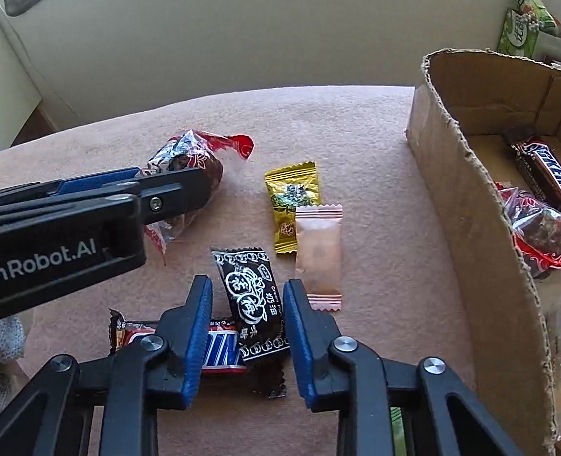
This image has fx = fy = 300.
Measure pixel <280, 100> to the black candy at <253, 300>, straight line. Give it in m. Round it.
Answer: approximately 0.15 m
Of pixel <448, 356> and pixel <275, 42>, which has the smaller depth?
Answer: pixel <448, 356>
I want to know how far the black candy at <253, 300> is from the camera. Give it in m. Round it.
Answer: approximately 0.11 m
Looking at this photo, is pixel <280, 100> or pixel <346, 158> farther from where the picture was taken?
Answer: pixel <280, 100>
